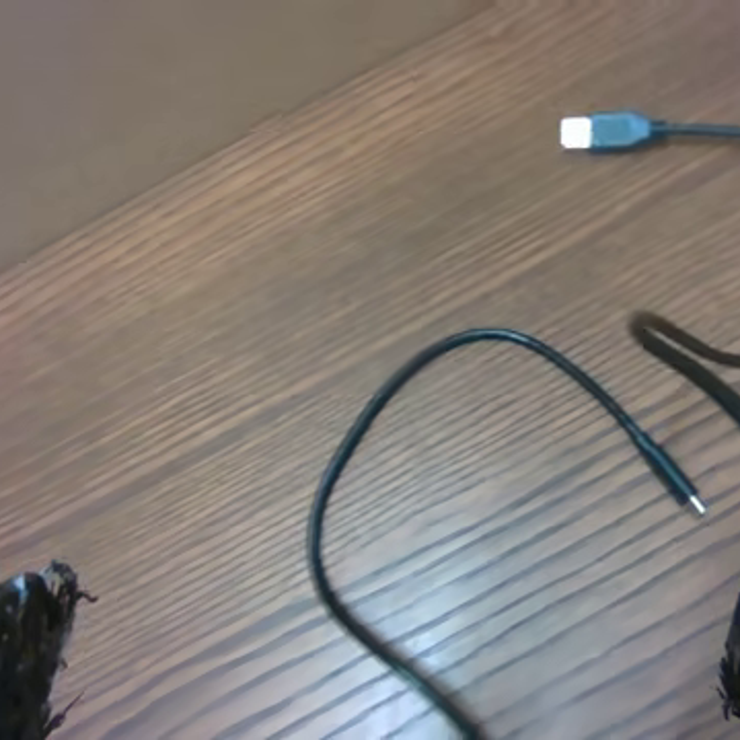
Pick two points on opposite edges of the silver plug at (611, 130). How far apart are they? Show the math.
Actual size ≈ 4.5 cm
Opposite edges: (559, 137), (655, 126)
Size in pixels = √((655 - 559)² + (137 - 126)²) = 97 px
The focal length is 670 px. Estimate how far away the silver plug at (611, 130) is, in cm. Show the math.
Depth = focal length × actual size / size in pixels = 670 × 4.5 / 97 = 31.1 cm
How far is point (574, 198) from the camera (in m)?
0.318
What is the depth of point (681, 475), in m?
0.253
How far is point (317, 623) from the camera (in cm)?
26.3
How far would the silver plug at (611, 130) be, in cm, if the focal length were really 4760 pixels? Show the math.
Depth = focal length × actual size / size in pixels = 4760 × 4.5 / 97 = 220.8 cm
